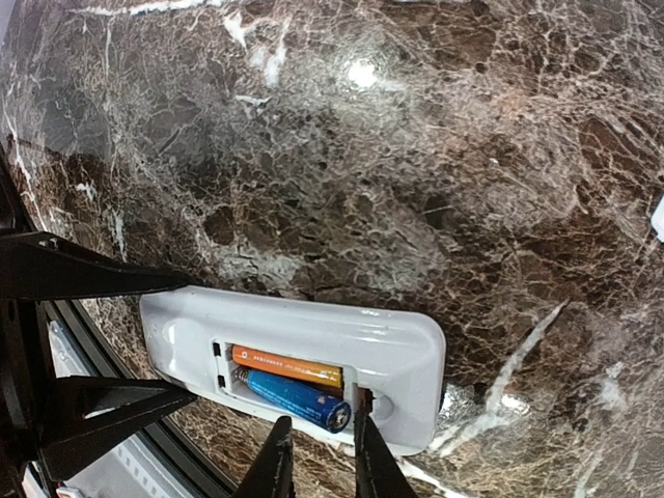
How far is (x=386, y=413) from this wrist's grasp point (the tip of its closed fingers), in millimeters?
19

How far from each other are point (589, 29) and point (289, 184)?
0.366ft

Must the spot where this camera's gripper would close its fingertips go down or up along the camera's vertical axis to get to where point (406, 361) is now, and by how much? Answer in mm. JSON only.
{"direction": "up", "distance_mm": 21}

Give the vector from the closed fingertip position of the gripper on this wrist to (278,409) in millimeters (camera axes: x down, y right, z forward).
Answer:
(3, -16, 20)

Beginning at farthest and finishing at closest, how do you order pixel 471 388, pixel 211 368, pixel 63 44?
pixel 63 44
pixel 211 368
pixel 471 388

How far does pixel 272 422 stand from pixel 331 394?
0.055m

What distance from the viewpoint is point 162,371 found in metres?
0.142

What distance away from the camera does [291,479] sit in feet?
0.205

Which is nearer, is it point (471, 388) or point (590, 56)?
point (590, 56)

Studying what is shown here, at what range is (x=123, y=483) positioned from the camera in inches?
9.88

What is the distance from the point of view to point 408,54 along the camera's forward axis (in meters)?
0.096

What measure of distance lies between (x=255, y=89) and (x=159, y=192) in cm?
6.9

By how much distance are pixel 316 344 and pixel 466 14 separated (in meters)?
0.112

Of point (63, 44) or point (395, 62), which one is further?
point (63, 44)

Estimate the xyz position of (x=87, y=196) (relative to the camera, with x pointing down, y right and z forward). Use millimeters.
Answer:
(-33, -147, 187)

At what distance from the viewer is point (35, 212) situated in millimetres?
237

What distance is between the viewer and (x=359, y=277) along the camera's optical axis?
11.6 cm

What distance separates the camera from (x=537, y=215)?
3.46 inches

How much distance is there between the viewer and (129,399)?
5.83 inches

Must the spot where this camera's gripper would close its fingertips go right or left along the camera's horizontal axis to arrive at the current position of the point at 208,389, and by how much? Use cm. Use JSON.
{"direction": "left", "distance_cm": 4.6}

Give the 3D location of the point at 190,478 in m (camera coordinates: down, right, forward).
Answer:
(0.153, -0.088, 0.192)

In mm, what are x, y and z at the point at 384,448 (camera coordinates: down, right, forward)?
(46, 14, 72)

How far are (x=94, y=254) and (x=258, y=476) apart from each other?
0.119 metres

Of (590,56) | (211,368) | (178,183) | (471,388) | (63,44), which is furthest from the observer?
(63,44)

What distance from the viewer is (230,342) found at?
0.120 meters

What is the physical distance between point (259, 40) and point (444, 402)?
0.147m

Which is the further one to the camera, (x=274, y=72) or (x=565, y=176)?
(x=274, y=72)
